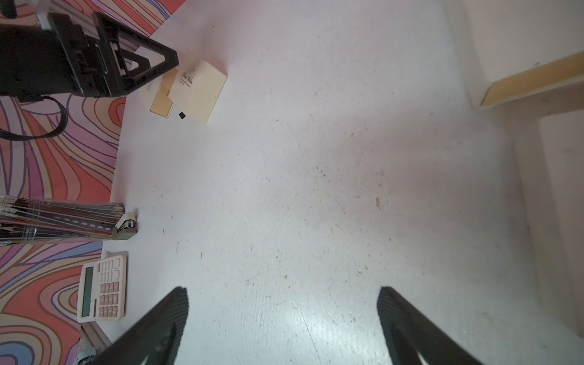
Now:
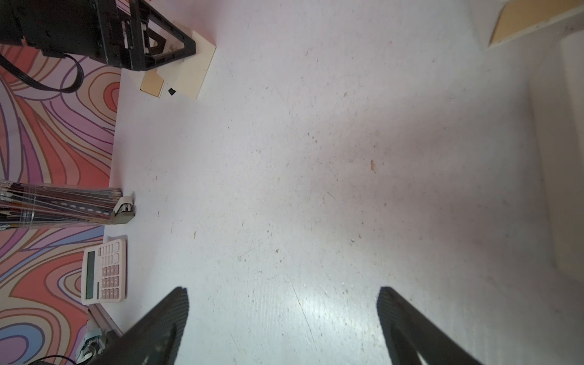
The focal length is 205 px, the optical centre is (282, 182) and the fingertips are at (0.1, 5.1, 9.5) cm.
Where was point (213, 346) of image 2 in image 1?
out of view
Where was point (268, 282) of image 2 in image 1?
[276, 307]
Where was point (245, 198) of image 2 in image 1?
[254, 223]
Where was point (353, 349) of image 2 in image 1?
out of view
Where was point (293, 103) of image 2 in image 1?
[302, 137]
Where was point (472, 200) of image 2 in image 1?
[468, 241]
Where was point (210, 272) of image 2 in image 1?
[217, 294]
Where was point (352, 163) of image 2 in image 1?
[358, 199]
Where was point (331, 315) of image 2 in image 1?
[339, 343]
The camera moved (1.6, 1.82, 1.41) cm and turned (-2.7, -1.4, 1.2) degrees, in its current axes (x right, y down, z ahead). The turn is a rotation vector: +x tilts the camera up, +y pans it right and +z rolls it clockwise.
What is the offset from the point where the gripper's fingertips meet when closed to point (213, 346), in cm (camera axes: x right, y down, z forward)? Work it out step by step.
Match in image 1: out of view, so can't triangulate
Estimated depth ≈ 24.2 cm
Right of the camera ≈ -8.2 cm
Down from the camera ≈ 18.2 cm
Offset = (right, down, depth) − fingertips = (-8.2, 18.2, 24.2) − (0.1, 5.1, 9.5) = (-8.3, 13.1, 14.7) cm
Between the fingers? no
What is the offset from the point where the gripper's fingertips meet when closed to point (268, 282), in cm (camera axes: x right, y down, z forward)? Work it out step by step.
Match in image 1: (276, 307)
Lens distortion: small
With the camera's turn undone = (276, 307) rotated by (2.7, 1.4, -1.2) degrees = (284, 294)
Disparity in x = 284 − 268 = 16 px
Pixels from centre = 284 − 282 = 2 px
Depth = (focal length × move right − pixels from centre × move ahead) ÷ disparity = (205 × 1.6 − 2 × 1.41) ÷ 16 = (328 − 2.82) ÷ 16 = 325.18 ÷ 16 = 20.3 cm
Right of the camera ≈ -1.4 cm
Down from the camera ≈ 9.3 cm
Offset = (right, down, depth) − fingertips = (-1.4, 9.3, 20.3) − (0.1, 5.1, 9.5) = (-1.5, 4.2, 10.8) cm
Between the fingers? no
